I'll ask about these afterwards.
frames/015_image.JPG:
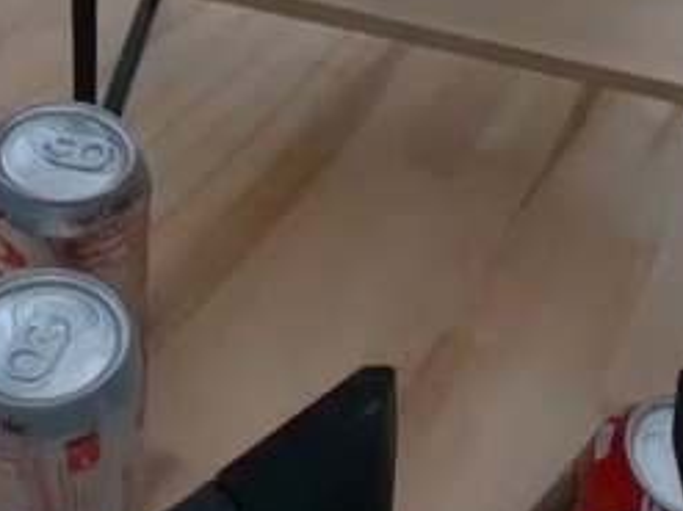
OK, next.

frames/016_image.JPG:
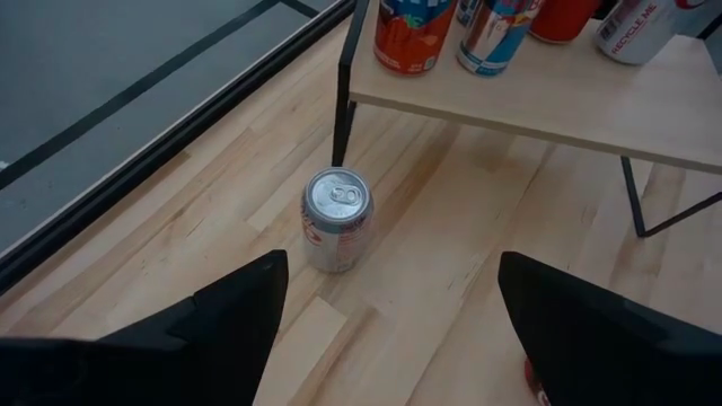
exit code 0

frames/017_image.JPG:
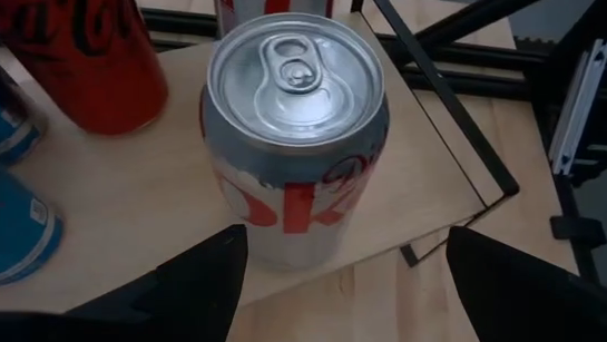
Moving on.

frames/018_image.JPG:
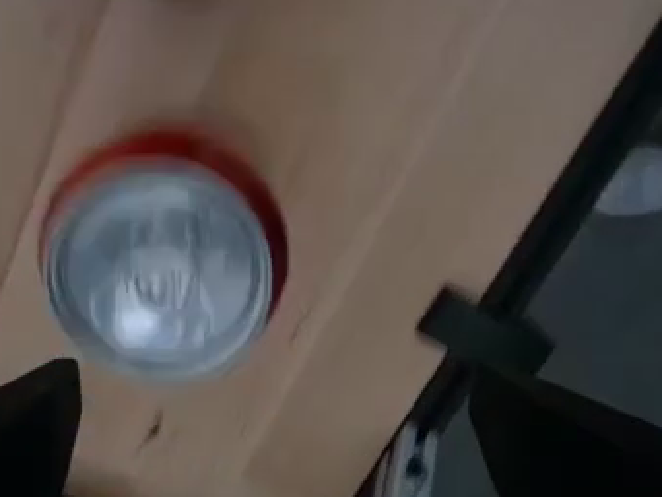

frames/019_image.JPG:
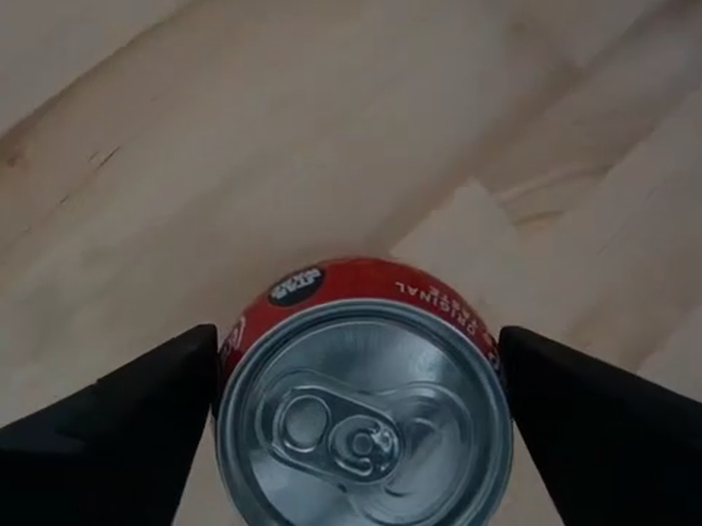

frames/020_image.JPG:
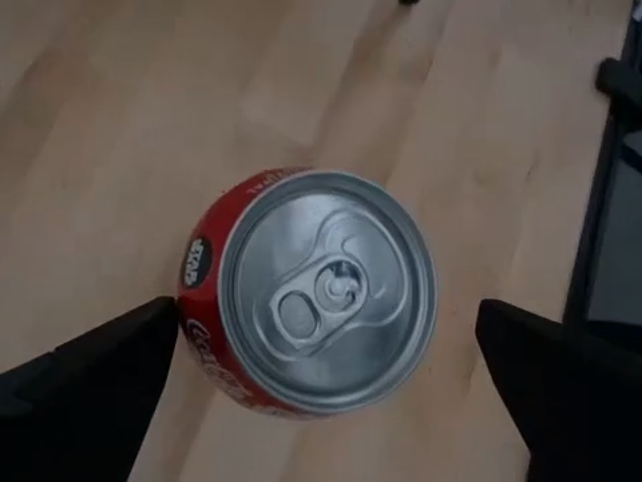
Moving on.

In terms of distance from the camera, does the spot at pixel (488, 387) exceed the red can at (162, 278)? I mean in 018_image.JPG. no
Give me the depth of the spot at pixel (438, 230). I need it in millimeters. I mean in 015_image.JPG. 536 mm
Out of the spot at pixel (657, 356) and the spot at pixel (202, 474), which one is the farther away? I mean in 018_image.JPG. the spot at pixel (657, 356)
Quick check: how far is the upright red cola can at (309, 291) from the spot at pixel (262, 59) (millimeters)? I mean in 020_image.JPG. 180 mm
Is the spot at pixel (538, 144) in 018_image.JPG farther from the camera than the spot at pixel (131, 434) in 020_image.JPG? yes
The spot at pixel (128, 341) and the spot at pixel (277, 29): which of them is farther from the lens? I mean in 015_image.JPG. the spot at pixel (277, 29)
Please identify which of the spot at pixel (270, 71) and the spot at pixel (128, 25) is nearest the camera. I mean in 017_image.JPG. the spot at pixel (270, 71)
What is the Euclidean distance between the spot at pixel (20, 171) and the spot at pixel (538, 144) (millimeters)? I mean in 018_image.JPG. 215 mm
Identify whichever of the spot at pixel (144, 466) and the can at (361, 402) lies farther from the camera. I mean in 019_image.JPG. the can at (361, 402)
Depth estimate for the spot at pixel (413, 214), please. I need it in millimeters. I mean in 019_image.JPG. 226 mm
